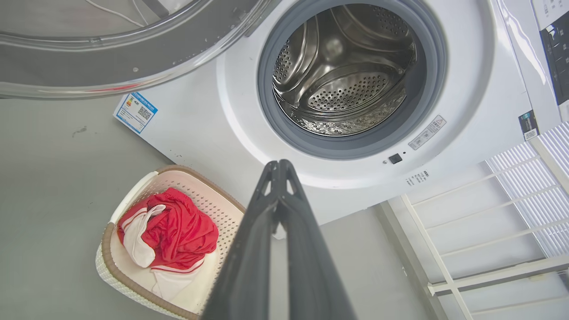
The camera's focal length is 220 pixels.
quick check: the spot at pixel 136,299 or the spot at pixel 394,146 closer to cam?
the spot at pixel 136,299

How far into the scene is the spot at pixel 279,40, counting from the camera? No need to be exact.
39 cm

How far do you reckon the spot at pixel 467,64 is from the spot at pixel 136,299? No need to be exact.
70 cm

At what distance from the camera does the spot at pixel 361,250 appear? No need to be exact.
119 cm

